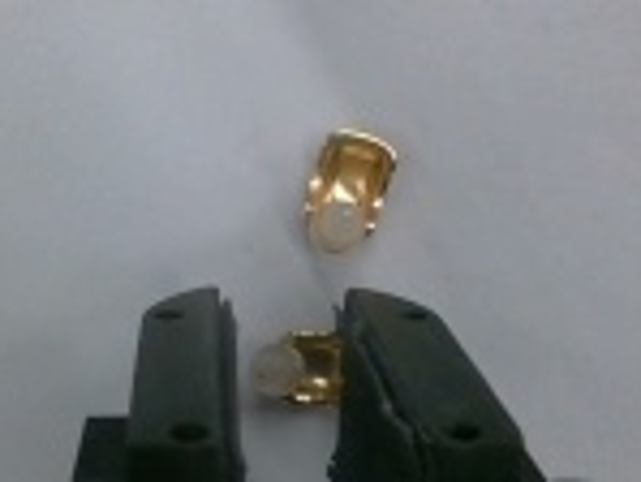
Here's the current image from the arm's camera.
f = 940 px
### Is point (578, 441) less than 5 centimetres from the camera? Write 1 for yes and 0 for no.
0

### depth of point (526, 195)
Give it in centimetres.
About 12 centimetres.

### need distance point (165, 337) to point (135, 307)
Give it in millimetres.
About 34 millimetres.

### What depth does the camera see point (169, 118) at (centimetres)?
About 12 centimetres.

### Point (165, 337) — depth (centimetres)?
About 9 centimetres.

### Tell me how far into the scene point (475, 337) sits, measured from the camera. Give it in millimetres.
About 123 millimetres.

